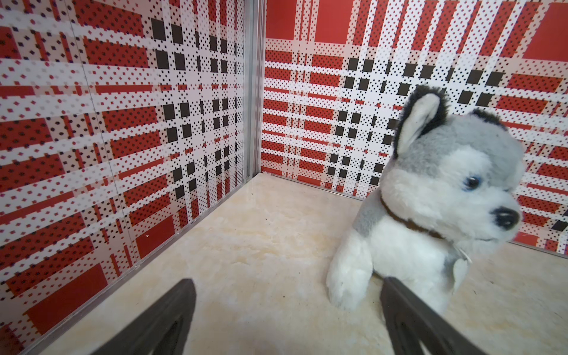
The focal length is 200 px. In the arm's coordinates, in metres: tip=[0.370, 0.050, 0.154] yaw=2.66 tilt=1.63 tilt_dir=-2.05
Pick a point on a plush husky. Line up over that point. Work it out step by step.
Plush husky: at (429, 200)
Where the gripper would land: below the picture
Error right in the picture: about 0.118 m
Error up in the picture: about 0.077 m
Picture right, in the arm's axes = (cos(yaw), sin(yaw)) = (cos(2.66), sin(2.66)) = (-0.886, 0.463)
Picture up, in the arm's axes = (-sin(yaw), cos(yaw)) = (-0.463, -0.886)
Move = error right * picture right + error up * picture up = 0.118 * (-0.886, 0.463) + 0.077 * (-0.463, -0.886) = (-0.140, -0.014) m
Target = tip + move = (0.370, 0.050) + (-0.140, -0.014) = (0.230, 0.036) m
Distance to move = sqrt((-0.140)^2 + (-0.014)^2) = 0.141 m
Already lined up (within 0.02 m)? 0.141 >= 0.02, so no
